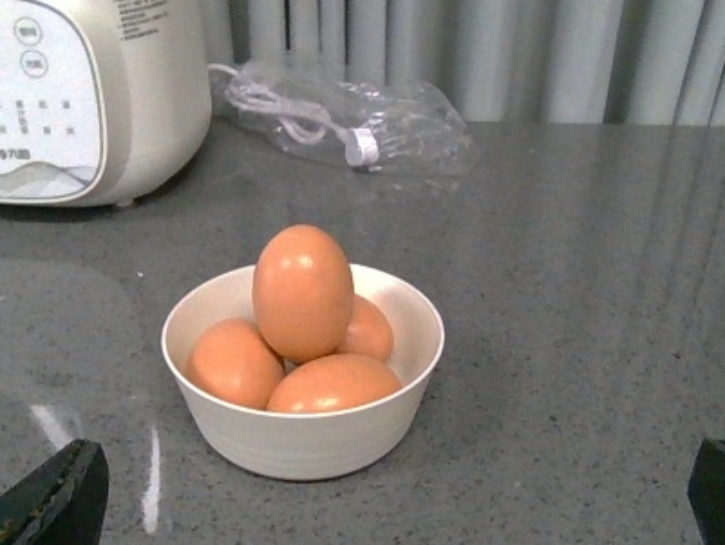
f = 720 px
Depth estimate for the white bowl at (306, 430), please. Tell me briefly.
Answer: 26.0 cm, roughly.
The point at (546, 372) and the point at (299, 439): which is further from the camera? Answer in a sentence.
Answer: The point at (546, 372), it's more distant.
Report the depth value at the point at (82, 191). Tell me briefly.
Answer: Maybe 46.6 cm.
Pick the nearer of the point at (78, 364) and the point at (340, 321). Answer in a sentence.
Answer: The point at (340, 321) is closer to the camera.
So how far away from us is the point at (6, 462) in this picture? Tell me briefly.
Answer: Depth: 28.7 cm.
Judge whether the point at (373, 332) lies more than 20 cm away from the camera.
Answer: Yes
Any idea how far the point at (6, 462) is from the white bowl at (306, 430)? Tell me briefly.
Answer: ~13.2 cm
